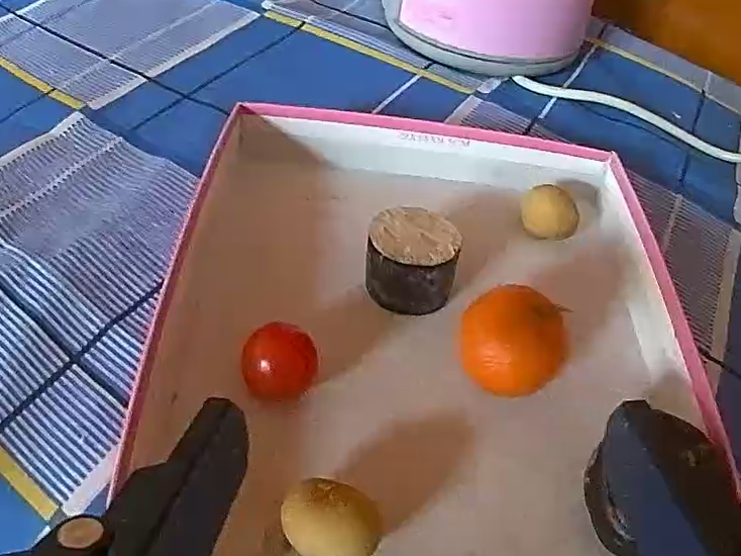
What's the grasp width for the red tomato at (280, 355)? The red tomato at (280, 355) is approximately 2.4 cm in width.
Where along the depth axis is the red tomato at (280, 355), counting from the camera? Relative to the camera, the red tomato at (280, 355) sits at a depth of 18.8 cm.
